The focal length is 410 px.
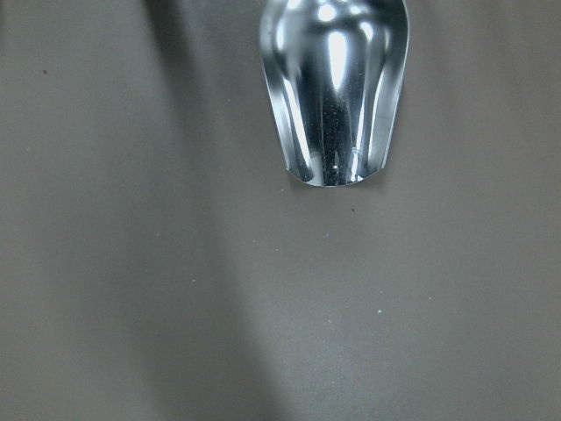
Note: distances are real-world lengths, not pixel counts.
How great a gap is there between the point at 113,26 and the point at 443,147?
260 millimetres

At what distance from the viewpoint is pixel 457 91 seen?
0.300 metres

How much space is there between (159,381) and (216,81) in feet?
0.759

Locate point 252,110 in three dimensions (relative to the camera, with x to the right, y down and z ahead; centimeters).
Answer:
(-2.2, -7.3, 30.1)

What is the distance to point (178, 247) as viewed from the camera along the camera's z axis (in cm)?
30.5

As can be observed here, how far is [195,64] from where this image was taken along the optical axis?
0.983 feet

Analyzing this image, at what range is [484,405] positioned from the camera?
311mm

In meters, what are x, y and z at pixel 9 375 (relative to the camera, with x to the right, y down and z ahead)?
(-0.209, 0.128, 0.309)

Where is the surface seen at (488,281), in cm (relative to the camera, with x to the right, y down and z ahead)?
(15.7, 5.5, 30.7)

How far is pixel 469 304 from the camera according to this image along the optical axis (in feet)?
1.008

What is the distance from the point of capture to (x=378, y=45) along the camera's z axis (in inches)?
10.59

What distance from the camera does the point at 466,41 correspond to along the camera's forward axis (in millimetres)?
299

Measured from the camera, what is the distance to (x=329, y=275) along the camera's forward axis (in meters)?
0.306

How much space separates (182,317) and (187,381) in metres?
0.050

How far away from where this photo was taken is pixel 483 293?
0.307 meters

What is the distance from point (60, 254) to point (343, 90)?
240mm

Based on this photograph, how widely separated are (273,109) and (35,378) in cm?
27.3

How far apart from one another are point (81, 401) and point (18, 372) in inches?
2.09
